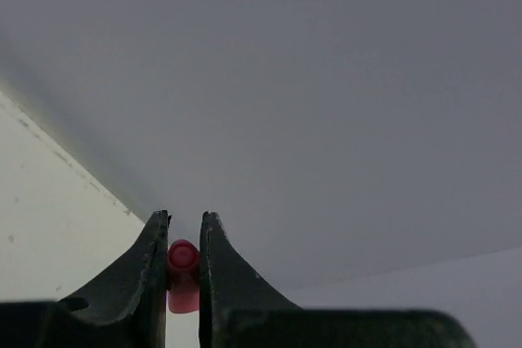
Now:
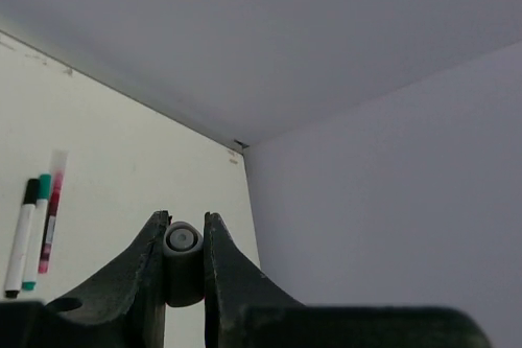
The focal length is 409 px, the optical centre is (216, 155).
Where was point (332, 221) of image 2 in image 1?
out of view
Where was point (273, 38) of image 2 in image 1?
[289, 219]
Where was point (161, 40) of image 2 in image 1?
[205, 204]
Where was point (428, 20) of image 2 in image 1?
[408, 229]
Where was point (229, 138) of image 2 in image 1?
hidden
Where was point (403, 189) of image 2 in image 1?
out of view
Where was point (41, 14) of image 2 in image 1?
[126, 170]
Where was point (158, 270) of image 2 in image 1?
on the gripper
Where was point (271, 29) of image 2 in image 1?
[290, 214]
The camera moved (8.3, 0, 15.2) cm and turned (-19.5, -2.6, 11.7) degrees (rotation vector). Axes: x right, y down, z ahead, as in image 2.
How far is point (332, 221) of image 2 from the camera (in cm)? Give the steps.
Same point in image 1: out of view, so can't triangulate
Estimated depth ≈ 79.2 cm
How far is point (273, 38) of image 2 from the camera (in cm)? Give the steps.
Same point in image 1: (289, 219)
Lens distortion: small
Without the rotation = (289, 219) rotated by (19.5, 2.6, -11.7) degrees = (307, 61)
Shift in x = 307 - 273 = 34 px
Pixels from centre = 307 - 216 = 91 px
Depth = (focal length * move right - pixels from centre * move ahead) / shift = (409 * 8.3 - 91 * 15.2) / 34 = (3394.7 - 1383.2) / 34 = 2011.5 / 34 = 59.2 cm
